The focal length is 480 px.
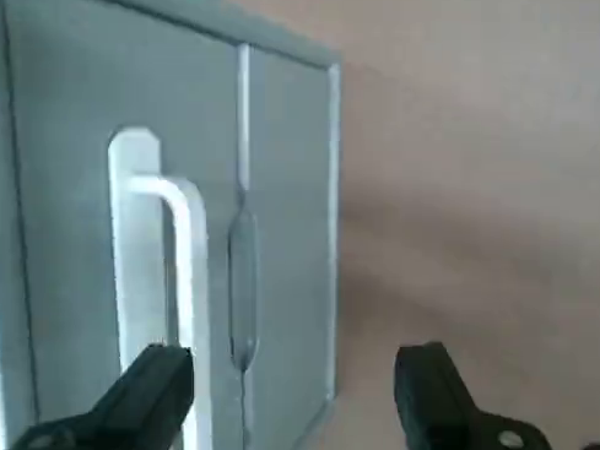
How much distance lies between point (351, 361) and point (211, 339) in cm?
22.5

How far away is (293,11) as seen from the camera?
1.422ft

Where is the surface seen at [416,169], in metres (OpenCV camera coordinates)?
(0.103, -0.049, 0.413)

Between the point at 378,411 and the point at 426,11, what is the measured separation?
0.374 meters

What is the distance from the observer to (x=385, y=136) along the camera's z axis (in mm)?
419

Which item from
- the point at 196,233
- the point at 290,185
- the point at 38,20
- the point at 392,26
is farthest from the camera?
the point at 392,26

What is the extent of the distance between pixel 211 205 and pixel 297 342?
16.9cm

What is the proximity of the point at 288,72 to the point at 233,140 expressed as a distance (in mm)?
87

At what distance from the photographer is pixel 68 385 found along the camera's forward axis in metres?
0.195

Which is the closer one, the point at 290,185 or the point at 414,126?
the point at 290,185

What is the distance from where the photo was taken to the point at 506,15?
1.191ft

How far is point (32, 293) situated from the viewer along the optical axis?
177 mm

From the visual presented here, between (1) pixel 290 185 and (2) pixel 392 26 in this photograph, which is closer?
(1) pixel 290 185

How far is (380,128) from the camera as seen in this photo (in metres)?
0.420

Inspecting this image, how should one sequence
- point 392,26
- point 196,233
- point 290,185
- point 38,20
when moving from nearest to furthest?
point 38,20, point 196,233, point 290,185, point 392,26

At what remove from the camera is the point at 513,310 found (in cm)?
40.1

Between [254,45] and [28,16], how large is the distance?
0.152 m

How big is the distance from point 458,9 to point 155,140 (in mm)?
287

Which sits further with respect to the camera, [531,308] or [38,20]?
[531,308]

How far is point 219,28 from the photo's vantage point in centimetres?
26.0

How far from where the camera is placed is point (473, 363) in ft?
1.386

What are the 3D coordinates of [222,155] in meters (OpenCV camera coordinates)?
(-0.044, -0.041, 0.277)

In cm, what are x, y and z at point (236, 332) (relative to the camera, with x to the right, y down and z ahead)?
(-4.0, 6.8, 30.6)
